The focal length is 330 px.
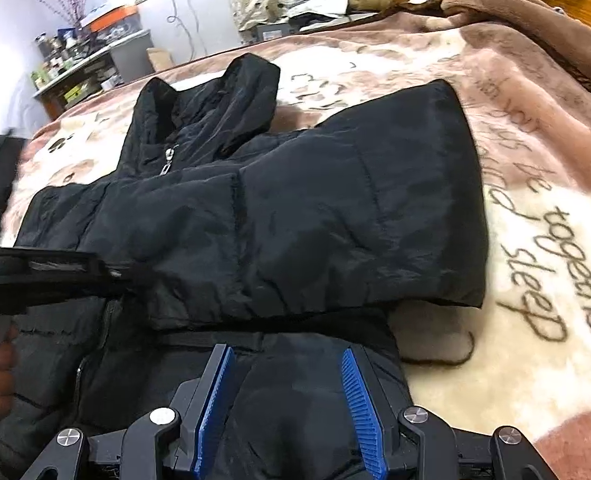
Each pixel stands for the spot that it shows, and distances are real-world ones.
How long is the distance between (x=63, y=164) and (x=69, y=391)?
2.355 feet

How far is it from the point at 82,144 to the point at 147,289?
30.83 inches

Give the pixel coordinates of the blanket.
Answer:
(579, 246)

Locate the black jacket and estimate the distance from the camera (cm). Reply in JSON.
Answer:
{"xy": [266, 212], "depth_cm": 21.3}

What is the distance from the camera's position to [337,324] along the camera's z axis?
199 mm

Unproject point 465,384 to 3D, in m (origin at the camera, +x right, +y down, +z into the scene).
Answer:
(0.111, 0.090, 0.174)

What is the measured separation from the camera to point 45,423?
0.18 metres

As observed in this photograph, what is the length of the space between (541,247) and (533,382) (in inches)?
5.00

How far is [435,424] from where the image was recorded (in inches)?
2.61

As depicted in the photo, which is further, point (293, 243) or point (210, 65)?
point (210, 65)

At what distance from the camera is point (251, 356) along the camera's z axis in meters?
0.19

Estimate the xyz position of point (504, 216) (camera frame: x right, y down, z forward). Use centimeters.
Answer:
(19.3, -2.6, 25.5)

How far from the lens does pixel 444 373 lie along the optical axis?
7.23 inches

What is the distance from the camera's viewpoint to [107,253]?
0.859 feet

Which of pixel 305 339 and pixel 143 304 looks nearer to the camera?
pixel 305 339

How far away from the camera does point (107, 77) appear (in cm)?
154.6

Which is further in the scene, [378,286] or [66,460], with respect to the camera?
[378,286]

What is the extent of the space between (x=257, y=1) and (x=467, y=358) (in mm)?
1915

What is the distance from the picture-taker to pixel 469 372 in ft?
0.59
